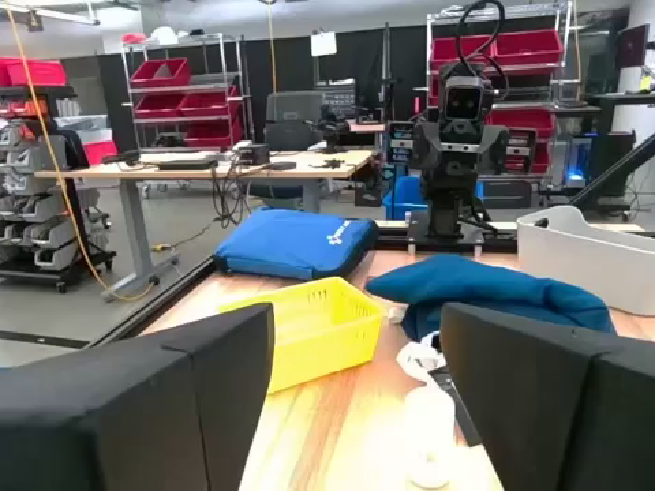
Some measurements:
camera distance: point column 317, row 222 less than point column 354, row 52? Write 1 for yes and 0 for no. 1
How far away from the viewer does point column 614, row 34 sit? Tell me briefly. Looks like 3.45 m.
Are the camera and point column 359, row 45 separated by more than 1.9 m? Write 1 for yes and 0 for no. 1
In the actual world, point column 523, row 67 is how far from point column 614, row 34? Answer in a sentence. I get 0.76 m.
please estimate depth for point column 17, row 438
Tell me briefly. 0.04 m or so.
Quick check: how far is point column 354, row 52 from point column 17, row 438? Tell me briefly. 4.50 m or so.
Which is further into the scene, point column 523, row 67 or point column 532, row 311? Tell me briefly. point column 523, row 67
